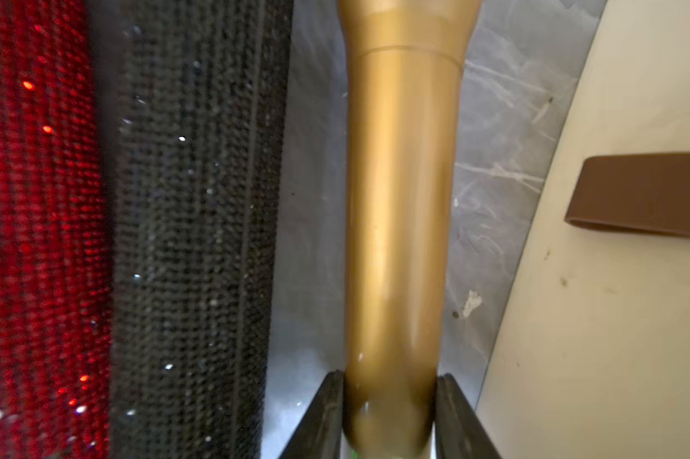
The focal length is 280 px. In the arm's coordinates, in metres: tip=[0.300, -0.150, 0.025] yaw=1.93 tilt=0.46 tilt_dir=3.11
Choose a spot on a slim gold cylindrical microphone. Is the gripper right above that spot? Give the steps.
Slim gold cylindrical microphone: pixel (408, 29)
Spot straight below the gripper: (384, 389)
Error right in the image: about 0.002 m
Error up in the image: about 0.097 m
Image right, in the arm's axes = (cos(yaw), sin(yaw)) = (cos(1.93), sin(1.93)) = (-0.352, 0.936)
Image up, in the arm's axes = (-sin(yaw), cos(yaw)) = (-0.936, -0.352)
Move = error right * image right + error up * image up = 0.002 * (-0.352, 0.936) + 0.097 * (-0.936, -0.352) = (-0.091, -0.032) m
Target = tip + move = (0.300, -0.150) + (-0.091, -0.032) = (0.209, -0.182) m
Distance to move = sqrt((-0.091)^2 + (-0.032)^2) = 0.096 m
Lined up (within 0.02 m)? 0.096 >= 0.02, so no
